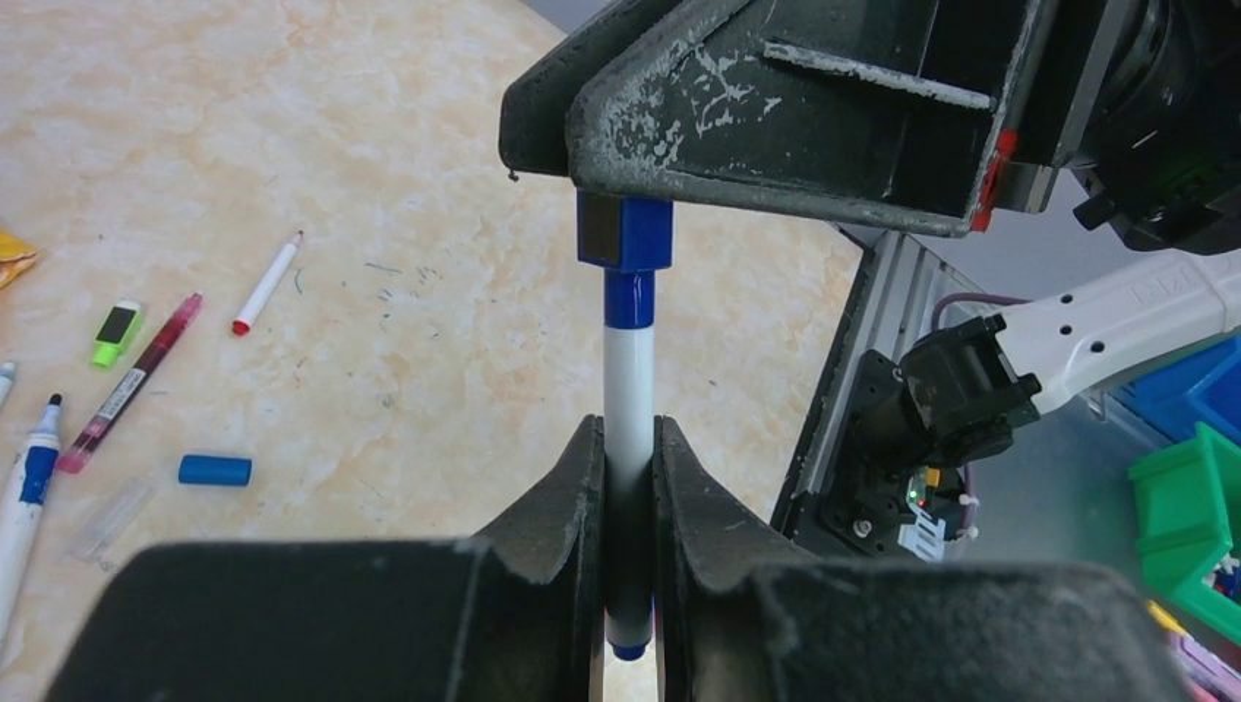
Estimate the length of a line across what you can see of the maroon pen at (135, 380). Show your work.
Physical size: about 11.4 cm
Endpoints: (65, 471), (201, 297)
Size in the image = sqrt((201 - 65)^2 + (471 - 297)^2) = 221 px
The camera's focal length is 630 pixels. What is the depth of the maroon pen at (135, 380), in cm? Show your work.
Distance = focal length * physical size / size in the image = 630 * 11.4 / 221 = 32.5 cm
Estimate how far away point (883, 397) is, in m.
0.509
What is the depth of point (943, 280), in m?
0.715
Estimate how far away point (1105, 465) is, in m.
0.661
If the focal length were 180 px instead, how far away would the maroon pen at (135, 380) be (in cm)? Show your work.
Distance = focal length * physical size / size in the image = 180 * 11.4 / 221 = 9.3 cm
